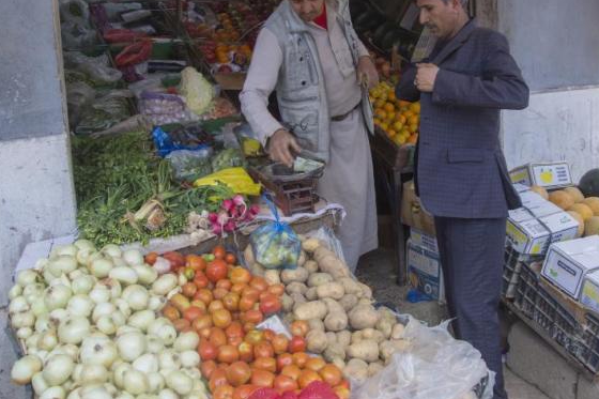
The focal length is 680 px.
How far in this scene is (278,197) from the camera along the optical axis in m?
3.73

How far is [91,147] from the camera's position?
13.6ft

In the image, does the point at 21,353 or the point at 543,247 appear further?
the point at 543,247

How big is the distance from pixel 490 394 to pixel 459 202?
34.8 inches

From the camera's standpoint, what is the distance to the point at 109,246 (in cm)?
317

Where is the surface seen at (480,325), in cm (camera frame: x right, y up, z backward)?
(88, -61, -330)

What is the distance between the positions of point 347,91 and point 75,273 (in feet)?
6.40

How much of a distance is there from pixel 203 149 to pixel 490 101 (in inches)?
77.0

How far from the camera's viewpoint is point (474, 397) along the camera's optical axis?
7.84ft

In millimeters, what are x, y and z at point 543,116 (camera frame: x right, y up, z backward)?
(1833, 624, -4972)

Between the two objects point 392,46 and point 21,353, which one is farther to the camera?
point 392,46

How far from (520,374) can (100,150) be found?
2.85m

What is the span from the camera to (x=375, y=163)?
5513mm

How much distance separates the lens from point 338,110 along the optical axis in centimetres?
415

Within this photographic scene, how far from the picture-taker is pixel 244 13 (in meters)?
6.46

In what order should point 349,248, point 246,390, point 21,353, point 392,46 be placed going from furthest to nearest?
1. point 392,46
2. point 349,248
3. point 21,353
4. point 246,390

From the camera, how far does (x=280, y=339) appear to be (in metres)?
2.63

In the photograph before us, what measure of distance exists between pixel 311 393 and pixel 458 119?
1515 millimetres

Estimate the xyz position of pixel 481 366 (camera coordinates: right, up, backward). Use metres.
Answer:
(0.67, -0.61, -2.48)

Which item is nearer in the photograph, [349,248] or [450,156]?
[450,156]

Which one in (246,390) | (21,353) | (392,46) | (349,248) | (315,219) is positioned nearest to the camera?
(246,390)

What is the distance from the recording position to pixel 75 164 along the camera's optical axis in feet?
13.3

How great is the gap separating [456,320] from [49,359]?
2.08 metres
